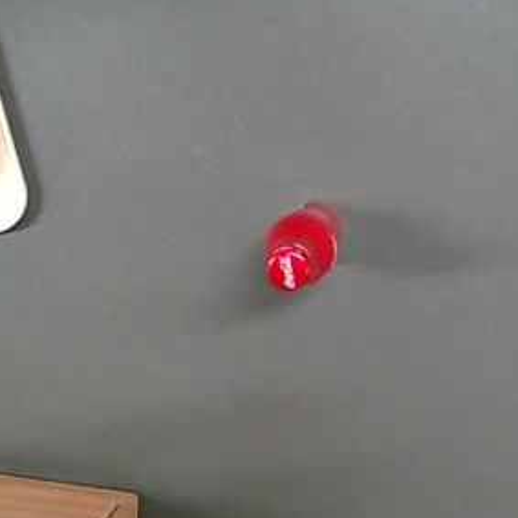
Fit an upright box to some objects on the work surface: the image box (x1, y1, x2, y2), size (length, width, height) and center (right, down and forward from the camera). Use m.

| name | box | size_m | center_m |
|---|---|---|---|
| red bottle | [265, 201, 342, 291] | [0.045, 0.039, 0.170] | [0.036, -0.015, 0.527] |

